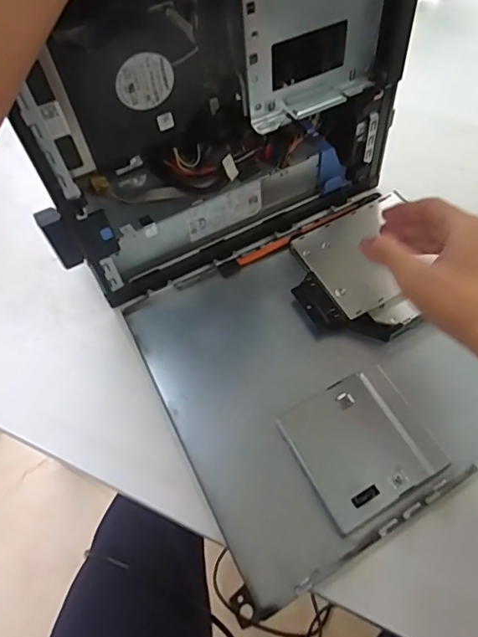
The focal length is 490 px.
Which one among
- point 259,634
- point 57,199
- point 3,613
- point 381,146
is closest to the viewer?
point 57,199

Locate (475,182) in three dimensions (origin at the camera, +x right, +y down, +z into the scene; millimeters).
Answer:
(265, -153, 524)

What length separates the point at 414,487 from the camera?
1.193 ft

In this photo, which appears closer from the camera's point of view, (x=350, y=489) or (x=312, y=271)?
(x=350, y=489)

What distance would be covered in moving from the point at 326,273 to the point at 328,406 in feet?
0.416

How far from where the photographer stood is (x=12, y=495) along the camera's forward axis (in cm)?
115.3

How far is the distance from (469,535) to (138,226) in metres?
0.350

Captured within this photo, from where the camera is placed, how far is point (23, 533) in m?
1.125

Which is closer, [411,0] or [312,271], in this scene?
[411,0]

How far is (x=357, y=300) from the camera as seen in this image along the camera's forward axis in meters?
0.441

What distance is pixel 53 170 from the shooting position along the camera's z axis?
33.3 cm

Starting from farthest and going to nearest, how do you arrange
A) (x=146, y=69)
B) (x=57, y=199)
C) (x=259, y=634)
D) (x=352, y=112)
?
(x=259, y=634), (x=352, y=112), (x=57, y=199), (x=146, y=69)

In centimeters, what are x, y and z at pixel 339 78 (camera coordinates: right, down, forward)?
(8.8, -21.1, 40.5)

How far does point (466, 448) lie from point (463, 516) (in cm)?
4.8

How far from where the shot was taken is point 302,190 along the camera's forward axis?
0.502 meters

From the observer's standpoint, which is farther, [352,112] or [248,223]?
[248,223]

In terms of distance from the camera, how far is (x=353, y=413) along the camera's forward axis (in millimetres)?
392

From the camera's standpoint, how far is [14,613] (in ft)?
3.474

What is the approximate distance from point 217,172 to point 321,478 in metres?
0.273

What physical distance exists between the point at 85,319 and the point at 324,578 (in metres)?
0.291

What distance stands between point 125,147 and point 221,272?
147 mm

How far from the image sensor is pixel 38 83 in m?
0.296

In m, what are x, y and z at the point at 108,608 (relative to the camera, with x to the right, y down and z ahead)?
(-0.139, 0.309, 0.588)
